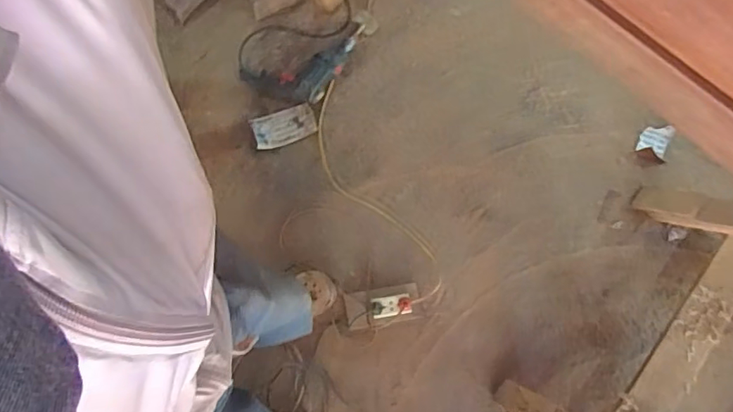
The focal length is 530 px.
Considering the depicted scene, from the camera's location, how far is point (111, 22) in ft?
0.681

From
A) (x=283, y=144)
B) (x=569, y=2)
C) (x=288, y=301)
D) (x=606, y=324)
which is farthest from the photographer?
(x=283, y=144)

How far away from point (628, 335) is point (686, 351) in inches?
5.46

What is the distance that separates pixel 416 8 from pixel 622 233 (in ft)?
2.946

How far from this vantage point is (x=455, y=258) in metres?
1.483

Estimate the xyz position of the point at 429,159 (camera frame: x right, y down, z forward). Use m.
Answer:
(0.185, -0.136, 1.556)

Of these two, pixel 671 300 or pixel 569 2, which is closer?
pixel 569 2

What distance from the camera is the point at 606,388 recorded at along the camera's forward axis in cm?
141.8

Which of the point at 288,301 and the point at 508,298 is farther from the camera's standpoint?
the point at 508,298

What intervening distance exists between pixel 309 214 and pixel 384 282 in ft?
0.948

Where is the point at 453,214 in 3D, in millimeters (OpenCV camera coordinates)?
(249, 24, 1516)

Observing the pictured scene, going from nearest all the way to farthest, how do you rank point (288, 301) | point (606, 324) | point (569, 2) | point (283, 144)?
point (569, 2) < point (288, 301) < point (606, 324) < point (283, 144)

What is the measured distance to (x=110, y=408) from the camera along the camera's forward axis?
0.238 m

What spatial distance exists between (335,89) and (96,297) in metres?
1.436

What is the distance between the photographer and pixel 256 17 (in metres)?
1.638

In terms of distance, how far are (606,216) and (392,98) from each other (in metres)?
0.699

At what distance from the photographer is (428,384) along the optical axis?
4.659 feet

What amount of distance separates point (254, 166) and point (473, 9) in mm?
814

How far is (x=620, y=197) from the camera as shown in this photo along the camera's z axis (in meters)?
1.493

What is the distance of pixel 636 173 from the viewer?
1.504 meters

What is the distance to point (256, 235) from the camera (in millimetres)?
1501

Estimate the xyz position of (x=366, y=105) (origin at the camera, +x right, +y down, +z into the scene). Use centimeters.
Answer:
(0.1, -30.1, 160.0)
